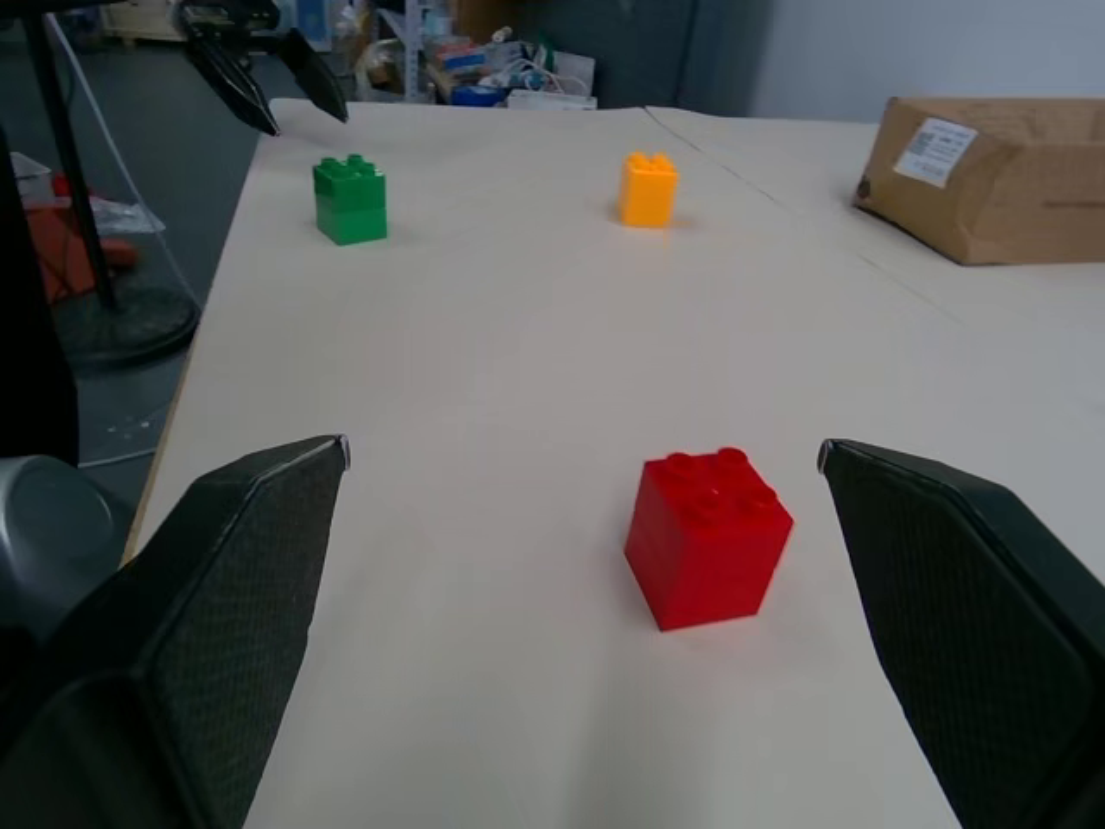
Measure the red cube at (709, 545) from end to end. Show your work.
True size ≈ 4.6 cm
Edges: (694, 455), (723, 620)
Size in pixels = √((723 - 694)² + (620 - 455)²) = 168 px
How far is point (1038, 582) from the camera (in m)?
0.06
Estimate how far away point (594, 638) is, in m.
0.18
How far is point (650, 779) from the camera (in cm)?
15.2
